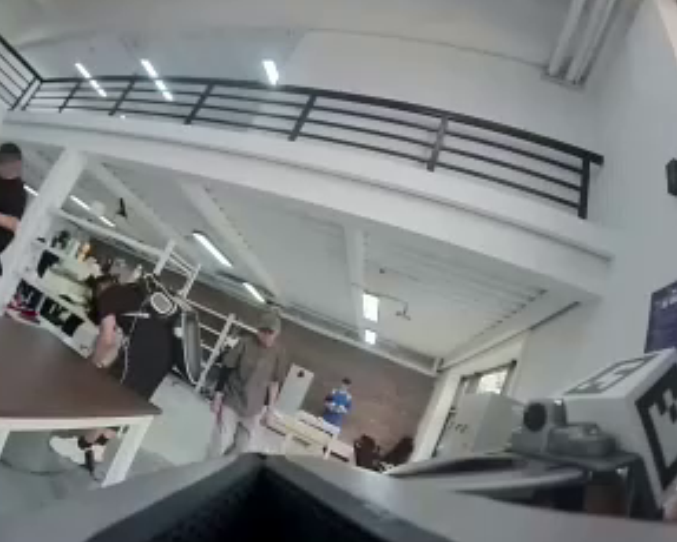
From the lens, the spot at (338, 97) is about 327 cm away.
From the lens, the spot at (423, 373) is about 699 cm away.
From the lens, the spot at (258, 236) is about 484 cm away.
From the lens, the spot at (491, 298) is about 386 cm away.
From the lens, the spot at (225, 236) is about 471 cm away.
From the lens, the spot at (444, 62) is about 351 cm away.
